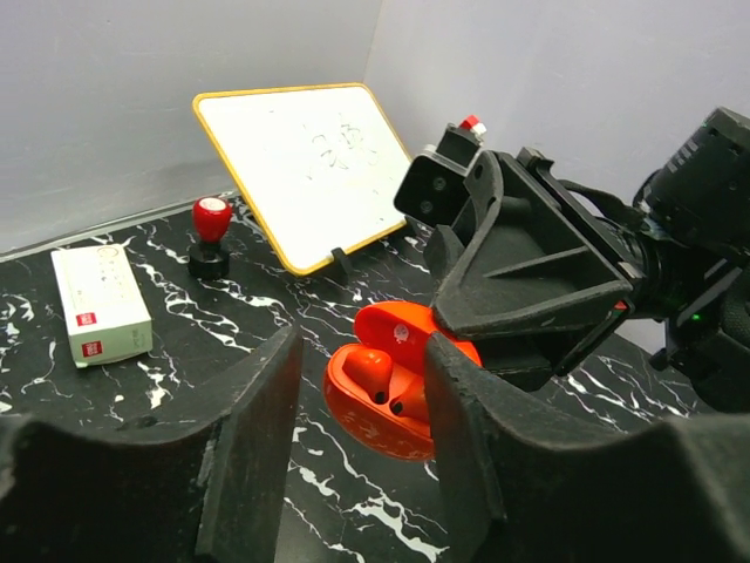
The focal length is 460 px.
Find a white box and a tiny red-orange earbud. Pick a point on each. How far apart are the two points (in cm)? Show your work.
White box: at (108, 319), depth ≈ 34.0 cm
Tiny red-orange earbud: at (368, 366), depth ≈ 14.8 cm
Difference across the image ≈ 19.3 cm
Depth difference = 34.0 − 14.8 = 19.2 cm
Distance = √(difference across the image² + depth difference²) = √(19.3² + 19.2²) = 27.2 cm
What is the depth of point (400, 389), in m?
0.151
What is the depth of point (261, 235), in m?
0.546
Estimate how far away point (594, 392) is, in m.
0.473
